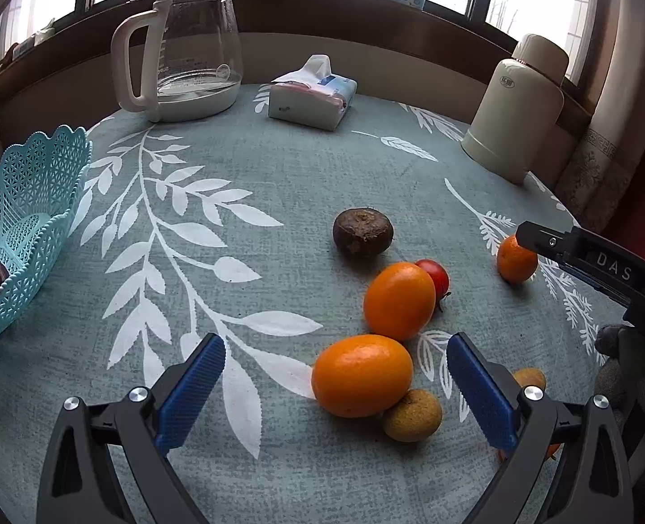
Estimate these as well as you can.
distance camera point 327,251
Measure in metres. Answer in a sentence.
The z-distance from the camera to point 327,251 is 0.183 metres.
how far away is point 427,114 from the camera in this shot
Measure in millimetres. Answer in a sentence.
In camera coordinates, point 427,114 has a depth of 433 millimetres.
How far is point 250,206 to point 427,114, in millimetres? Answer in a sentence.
The distance separating point 250,206 and point 427,114 is roughly 412 millimetres.
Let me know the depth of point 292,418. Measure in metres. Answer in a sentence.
The range from the camera to point 292,418 is 0.112 metres.
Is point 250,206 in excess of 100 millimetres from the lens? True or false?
True
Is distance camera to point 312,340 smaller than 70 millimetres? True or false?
False
